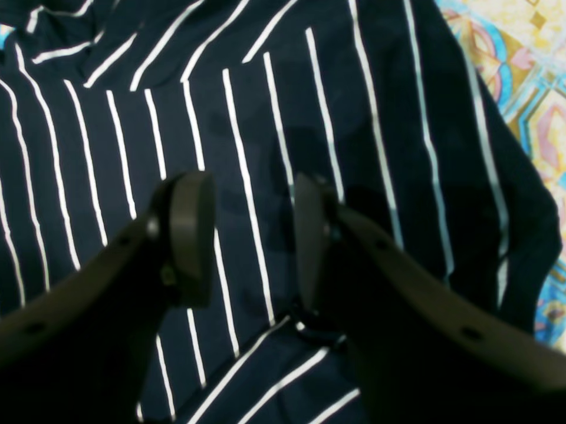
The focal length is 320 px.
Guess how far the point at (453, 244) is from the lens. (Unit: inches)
roughly 7.2 in
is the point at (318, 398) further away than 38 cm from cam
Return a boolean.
false
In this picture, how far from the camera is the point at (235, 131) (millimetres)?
roughly 193 mm
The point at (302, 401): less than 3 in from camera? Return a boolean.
false
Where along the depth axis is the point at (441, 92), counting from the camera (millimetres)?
roughly 180 mm
